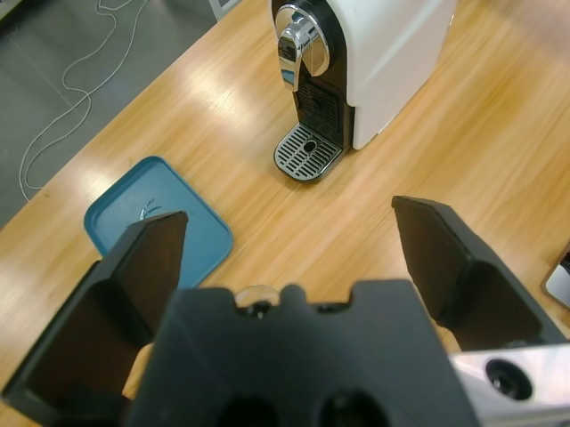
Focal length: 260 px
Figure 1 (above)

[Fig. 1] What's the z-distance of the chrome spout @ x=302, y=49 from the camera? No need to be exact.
About 24 cm from the camera.

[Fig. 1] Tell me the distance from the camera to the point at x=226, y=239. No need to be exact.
That's 38 cm.

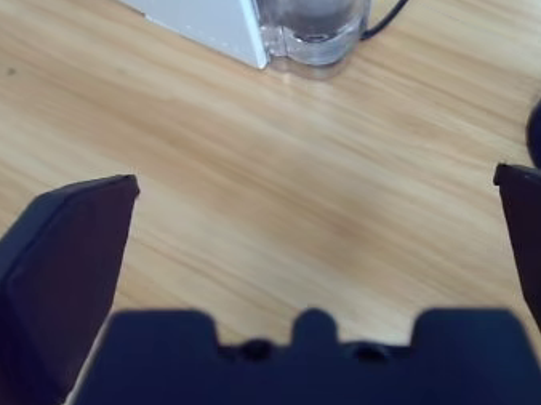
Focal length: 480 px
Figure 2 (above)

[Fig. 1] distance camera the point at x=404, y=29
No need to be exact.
26 cm or so.

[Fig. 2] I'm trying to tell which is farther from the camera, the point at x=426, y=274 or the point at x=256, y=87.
My answer is the point at x=256, y=87.

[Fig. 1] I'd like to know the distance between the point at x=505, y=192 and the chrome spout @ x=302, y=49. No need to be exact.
About 30 cm apart.

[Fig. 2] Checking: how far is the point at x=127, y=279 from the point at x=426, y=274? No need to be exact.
I get 24 cm.

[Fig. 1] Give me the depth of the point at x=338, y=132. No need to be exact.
It's roughly 34 cm from the lens.

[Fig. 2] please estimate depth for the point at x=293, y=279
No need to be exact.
Somewhere near 38 cm.

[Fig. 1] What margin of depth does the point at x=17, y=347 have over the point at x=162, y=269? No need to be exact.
The gap is 30 cm.

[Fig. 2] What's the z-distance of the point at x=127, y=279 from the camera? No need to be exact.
Estimated at 39 cm.

